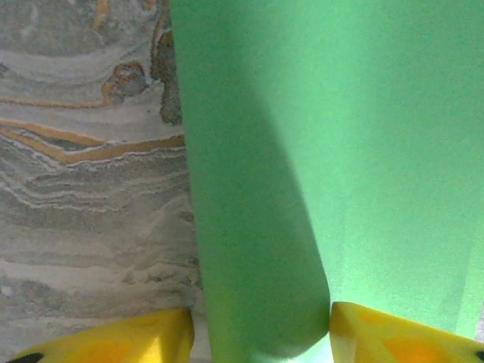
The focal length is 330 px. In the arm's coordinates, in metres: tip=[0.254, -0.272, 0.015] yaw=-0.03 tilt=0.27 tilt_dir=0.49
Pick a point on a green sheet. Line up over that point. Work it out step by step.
Green sheet: pixel (350, 138)
Going straight down, the gripper lands at: (256, 321)
Error right in the picture: about 0.022 m
Error up in the picture: about 0.051 m
Picture right, in the arm's axes = (cos(yaw), sin(yaw)) = (cos(-0.03), sin(-0.03)) = (1.000, -0.030)
Picture up, in the arm's axes = (-sin(yaw), cos(yaw)) = (0.030, 1.000)
Move = error right * picture right + error up * picture up = 0.022 * (1.000, -0.030) + 0.051 * (0.030, 1.000) = (0.024, 0.050) m
Target = tip + move = (0.254, -0.272) + (0.024, 0.050) = (0.278, -0.222) m
Length of the move = sqrt(0.024^2 + 0.050^2) = 0.055 m
Already lined up (within 0.02 m)? 0.055 >= 0.02, so no
